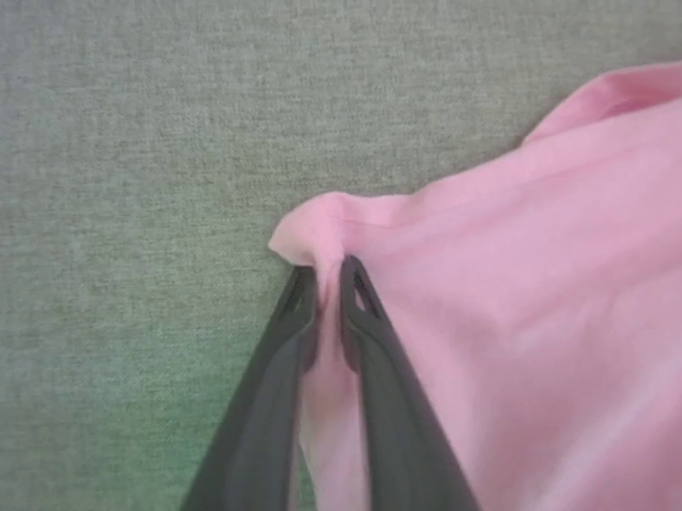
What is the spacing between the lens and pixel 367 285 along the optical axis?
0.089 metres

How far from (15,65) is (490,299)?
5.77 inches

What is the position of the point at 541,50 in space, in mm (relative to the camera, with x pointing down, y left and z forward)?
(-58, -57, 100)

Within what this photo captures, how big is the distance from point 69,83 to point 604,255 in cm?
15.8

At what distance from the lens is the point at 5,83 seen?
0.281 feet

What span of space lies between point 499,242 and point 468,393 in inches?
1.71

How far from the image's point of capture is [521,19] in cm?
10.0

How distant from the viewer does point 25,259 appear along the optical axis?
86mm

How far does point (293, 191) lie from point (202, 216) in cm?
2.5

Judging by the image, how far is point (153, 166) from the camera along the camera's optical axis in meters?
0.089

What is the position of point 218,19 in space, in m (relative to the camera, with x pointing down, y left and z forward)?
(-0.065, 0.033, 0.091)

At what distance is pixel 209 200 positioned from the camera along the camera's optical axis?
0.090m

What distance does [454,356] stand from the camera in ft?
0.332

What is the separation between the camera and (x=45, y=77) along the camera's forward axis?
3.41 inches

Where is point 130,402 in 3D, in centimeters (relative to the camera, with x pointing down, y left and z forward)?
(3.9, 5.5, 8.9)

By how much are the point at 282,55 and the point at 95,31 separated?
0.052 meters

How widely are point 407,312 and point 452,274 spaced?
1.6 cm

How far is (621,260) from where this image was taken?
0.353ft
